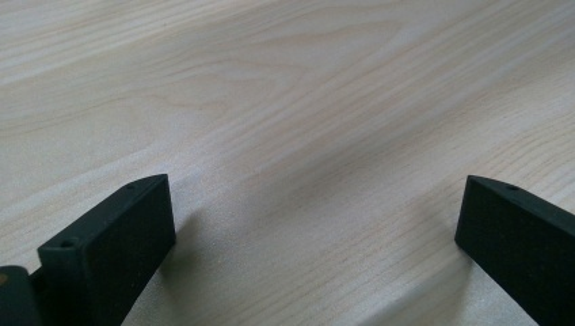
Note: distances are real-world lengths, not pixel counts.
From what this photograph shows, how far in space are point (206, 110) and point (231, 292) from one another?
0.278ft

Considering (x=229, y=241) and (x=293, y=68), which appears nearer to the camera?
(x=229, y=241)

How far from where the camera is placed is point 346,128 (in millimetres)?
141

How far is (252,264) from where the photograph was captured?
0.363ft

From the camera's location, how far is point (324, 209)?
0.398ft

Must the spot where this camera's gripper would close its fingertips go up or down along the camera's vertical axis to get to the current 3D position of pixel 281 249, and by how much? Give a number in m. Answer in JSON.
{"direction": "down", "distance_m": 0.026}

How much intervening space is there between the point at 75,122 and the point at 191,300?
4.06 inches

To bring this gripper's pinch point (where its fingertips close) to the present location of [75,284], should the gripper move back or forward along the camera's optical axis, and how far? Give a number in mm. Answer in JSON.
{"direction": "back", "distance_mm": 59}

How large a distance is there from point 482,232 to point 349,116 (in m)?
0.079

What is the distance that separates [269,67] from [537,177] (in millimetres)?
137

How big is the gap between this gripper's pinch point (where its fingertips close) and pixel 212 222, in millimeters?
43

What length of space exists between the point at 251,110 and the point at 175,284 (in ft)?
0.279

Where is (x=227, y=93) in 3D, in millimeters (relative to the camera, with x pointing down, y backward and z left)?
(-36, -151, 31)

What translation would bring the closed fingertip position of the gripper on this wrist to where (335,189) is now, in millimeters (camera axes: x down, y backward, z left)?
(4, -12, -11)

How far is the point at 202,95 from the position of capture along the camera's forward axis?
0.150 m

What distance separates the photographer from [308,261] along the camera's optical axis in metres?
0.111

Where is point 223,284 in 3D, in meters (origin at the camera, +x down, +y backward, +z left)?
(0.044, -0.107, 0.024)

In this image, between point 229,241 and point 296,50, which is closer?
point 229,241

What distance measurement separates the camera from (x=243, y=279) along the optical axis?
108 mm

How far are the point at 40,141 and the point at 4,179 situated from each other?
0.021 m

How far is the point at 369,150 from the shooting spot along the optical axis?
13.5 cm

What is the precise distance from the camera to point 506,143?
0.137m

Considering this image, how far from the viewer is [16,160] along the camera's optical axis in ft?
0.423

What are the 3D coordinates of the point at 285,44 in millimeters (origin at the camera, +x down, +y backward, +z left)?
(-68, -168, 1)
